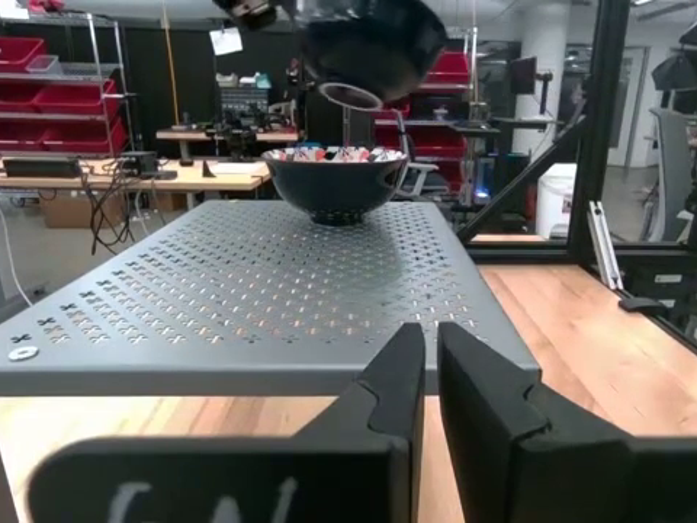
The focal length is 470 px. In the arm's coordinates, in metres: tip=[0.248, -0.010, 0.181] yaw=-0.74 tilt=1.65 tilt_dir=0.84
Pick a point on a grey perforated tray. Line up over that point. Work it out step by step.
Grey perforated tray: at (251, 304)
Going straight down, the gripper lands at: (423, 497)
Offset right in the picture ≈ -0.079 m
Offset up in the picture ≈ 0.122 m
Picture right, in the arm's axes = (cos(yaw), sin(yaw)) = (cos(-0.74), sin(-0.74)) = (0.738, -0.674)
Picture up, in the arm's axes = (-sin(yaw), cos(yaw)) = (0.674, 0.738)
Move = offset right · picture right + offset up · picture up = -0.079 · (0.738, -0.674) + 0.122 · (0.674, 0.738) = (0.024, 0.143) m
New position = tip + move = (0.248, -0.010) + (0.024, 0.143) = (0.272, 0.133) m
Length of the move = √(0.024² + 0.143²) = 0.145 m
Already lined up (within 0.02 m)? 0.145 ≥ 0.02, so no
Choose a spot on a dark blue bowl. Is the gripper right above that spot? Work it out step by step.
Dark blue bowl: at (336, 182)
Going straight down, the gripper lands at: (423, 497)
Offset right in the picture ≈ -0.052 m
Offset up in the picture ≈ 0.249 m
Picture right, in the arm's axes = (cos(yaw), sin(yaw)) = (cos(-0.74), sin(-0.74)) = (0.738, -0.674)
Picture up, in the arm's axes = (-sin(yaw), cos(yaw)) = (0.674, 0.738)
Move = offset right · picture right + offset up · picture up = -0.052 · (0.738, -0.674) + 0.249 · (0.674, 0.738) = (0.129, 0.219) m
New position = tip + move = (0.248, -0.010) + (0.129, 0.219) = (0.377, 0.209) m
Length of the move = √(0.129² + 0.219²) = 0.254 m
Lined up (within 0.02 m)? 0.254 ≥ 0.02, so no
